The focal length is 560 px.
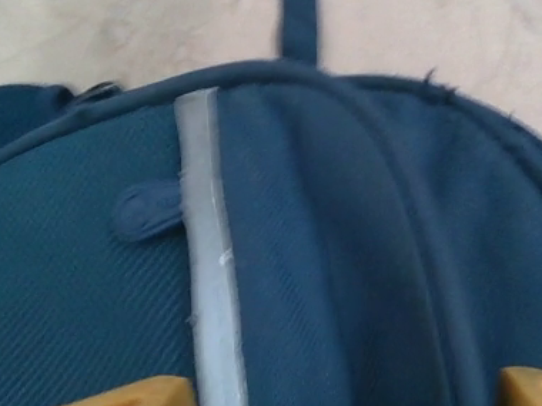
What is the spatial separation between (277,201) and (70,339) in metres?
0.05

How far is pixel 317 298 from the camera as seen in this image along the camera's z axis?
4.39 inches

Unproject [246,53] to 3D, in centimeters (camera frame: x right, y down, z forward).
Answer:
(-1.4, -8.6, 32.3)

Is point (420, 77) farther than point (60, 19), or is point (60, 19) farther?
point (60, 19)

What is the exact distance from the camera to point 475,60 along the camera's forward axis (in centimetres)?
28.3

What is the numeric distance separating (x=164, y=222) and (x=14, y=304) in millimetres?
40

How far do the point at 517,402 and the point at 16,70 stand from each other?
1.181 ft

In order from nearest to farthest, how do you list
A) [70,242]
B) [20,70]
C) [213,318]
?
1. [213,318]
2. [70,242]
3. [20,70]

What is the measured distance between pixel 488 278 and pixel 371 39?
222 millimetres

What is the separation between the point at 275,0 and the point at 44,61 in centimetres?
14.9

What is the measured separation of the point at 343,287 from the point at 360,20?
0.24m

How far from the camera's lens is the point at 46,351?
128 millimetres

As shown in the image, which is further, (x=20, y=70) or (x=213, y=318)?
(x=20, y=70)

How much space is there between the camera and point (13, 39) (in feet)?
1.24

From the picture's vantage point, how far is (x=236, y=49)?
327 mm

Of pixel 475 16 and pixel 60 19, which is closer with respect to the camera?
pixel 475 16

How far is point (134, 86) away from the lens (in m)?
0.33

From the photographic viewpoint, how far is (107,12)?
1.210 ft

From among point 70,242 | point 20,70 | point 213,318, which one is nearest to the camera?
point 213,318

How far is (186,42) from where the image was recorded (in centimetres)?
33.9

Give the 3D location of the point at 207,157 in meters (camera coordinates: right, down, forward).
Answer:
(-0.015, -0.011, 0.136)

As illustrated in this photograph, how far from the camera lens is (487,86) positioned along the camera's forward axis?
10.79 inches

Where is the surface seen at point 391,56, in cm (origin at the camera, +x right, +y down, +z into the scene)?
(6.6, -8.0, 29.8)
